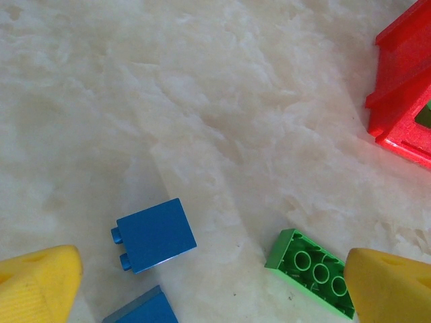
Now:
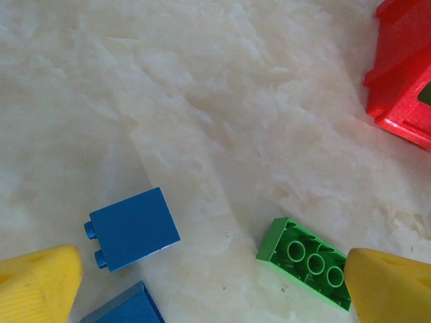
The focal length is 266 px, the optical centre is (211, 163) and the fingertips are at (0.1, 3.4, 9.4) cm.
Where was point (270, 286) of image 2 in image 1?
[278, 294]
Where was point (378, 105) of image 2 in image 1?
[378, 126]
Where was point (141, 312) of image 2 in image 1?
[159, 314]
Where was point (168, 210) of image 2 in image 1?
[186, 219]
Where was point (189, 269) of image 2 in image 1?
[202, 275]
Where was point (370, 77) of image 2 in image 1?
[371, 100]
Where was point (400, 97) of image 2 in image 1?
[399, 119]
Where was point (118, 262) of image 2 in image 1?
[141, 265]
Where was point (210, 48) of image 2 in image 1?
[223, 72]
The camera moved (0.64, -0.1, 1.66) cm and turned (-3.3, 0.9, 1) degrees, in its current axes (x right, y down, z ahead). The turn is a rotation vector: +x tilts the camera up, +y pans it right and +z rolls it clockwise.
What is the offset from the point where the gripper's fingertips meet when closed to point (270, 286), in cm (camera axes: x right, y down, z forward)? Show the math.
Match in image 1: (278, 294)
Lens distortion: small
Without the rotation = (278, 294) rotated by (3.3, -0.9, -1) degrees = (274, 274)
Shift in y = 274 - 286 = -12 px
Pixels from centre = 274 - 163 = 111 px
Depth = (focal length * move down - pixels from centre * move ahead) / shift = (266 * (-0.1) - 111 * 1.66) / (-12) = (-26.6 - 184.26) / (-12) = -210.86 / (-12) = 17.6 cm
Right of the camera = (x - centre x) * depth / focal length = (270 - 211) * 17.6 / 266 = 3.9 cm
Down from the camera = (y - centre y) * depth / focal length = (286 - 163) * 17.6 / 266 = 8.1 cm
Offset = (right, down, depth) - fingertips = (3.9, 8.1, 17.6) - (0.1, 3.4, 9.4) = (3.8, 4.7, 8.2) cm
Between the fingers? no
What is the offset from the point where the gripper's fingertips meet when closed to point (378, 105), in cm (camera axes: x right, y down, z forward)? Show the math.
Match in image 1: (378, 126)
Lens distortion: small
Without the rotation = (378, 126) rotated by (3.3, -0.9, -1) degrees = (373, 108)
Shift in x = 373 - 378 = -5 px, too small to triangulate
Depth ≈ 22.8 cm
Right of the camera ≈ 14.5 cm
Down from the camera ≈ -5.1 cm
Offset = (right, down, depth) - fingertips = (14.5, -5.1, 22.8) - (0.1, 3.4, 9.4) = (14.4, -8.5, 13.4) cm
Between the fingers? no
